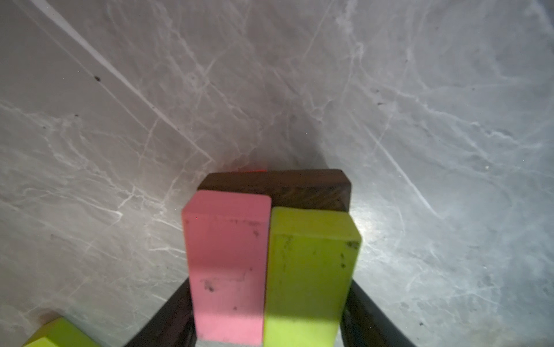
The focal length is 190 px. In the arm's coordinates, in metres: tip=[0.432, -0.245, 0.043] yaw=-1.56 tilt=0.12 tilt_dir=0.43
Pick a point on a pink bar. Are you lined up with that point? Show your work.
Pink bar: at (228, 264)
Going straight down, the gripper lands at: (268, 283)
Gap right in the picture ≈ -0.013 m
Gap up in the picture ≈ 0.028 m
Picture right, in the arm's axes = (cos(yaw), sin(yaw)) = (cos(-1.56), sin(-1.56)) = (0.011, -1.000)
Picture up, in the arm's axes = (-sin(yaw), cos(yaw)) = (1.000, 0.011)
Move = gap right · picture right + gap up · picture up = -0.013 · (0.011, -1.000) + 0.028 · (1.000, 0.011) = (0.028, 0.013) m
Target = tip + move = (0.432, -0.245) + (0.028, 0.013) = (0.460, -0.232) m
Length of the move = √(0.028² + 0.013²) = 0.031 m
Lined up (within 0.02 m)? 0.031 ≥ 0.02, so no
